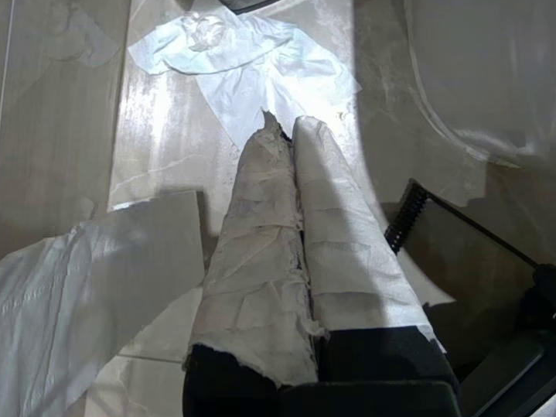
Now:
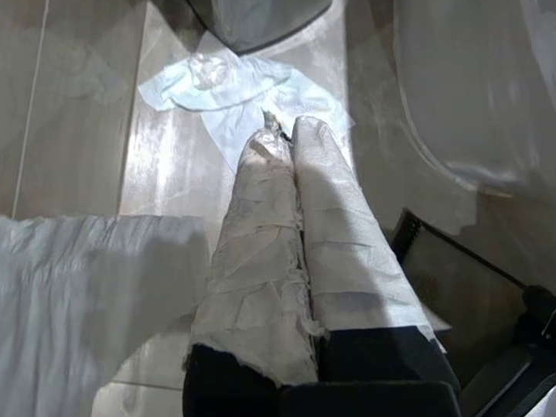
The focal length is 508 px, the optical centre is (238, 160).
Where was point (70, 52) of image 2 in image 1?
[48, 16]
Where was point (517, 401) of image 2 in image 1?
[525, 397]
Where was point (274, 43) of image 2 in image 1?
[275, 0]
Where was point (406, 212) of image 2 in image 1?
[412, 183]
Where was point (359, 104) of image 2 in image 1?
[366, 66]
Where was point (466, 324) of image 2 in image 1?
[470, 297]
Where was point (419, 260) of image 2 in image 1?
[425, 232]
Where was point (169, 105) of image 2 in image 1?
[162, 68]
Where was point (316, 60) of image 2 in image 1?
[321, 19]
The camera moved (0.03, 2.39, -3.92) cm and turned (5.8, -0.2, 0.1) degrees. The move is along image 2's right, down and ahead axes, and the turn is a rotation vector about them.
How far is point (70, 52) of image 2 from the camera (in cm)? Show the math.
In image 1: (48, 16)
Lens distortion: small
Without the rotation = (48, 16) rotated by (-5.8, 0.2, -0.1) degrees = (54, 71)
Shift in y = 71 - 52 = 19 px
Pixels from centre = 71 - 160 = -89 px
Depth = (focal length * move down - pixels from centre * move ahead) / shift = (508 * 2.39 - (-89) * (-3.92)) / 19 = (1214.12 - 348.88) / 19 = 865.24 / 19 = 45.5 cm
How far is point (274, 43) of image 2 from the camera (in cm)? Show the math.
In image 1: (275, 0)
Lens distortion: small
Without the rotation = (275, 0) rotated by (-5.8, 0.2, -0.1) degrees = (276, 55)
Shift in y = 55 - 43 = 12 px
Pixels from centre = 55 - 160 = -105 px
Depth = (focal length * move down - pixels from centre * move ahead) / shift = (508 * 2.39 - (-105) * (-3.92)) / 12 = (1214.12 - 411.6) / 12 = 802.52 / 12 = 66.9 cm
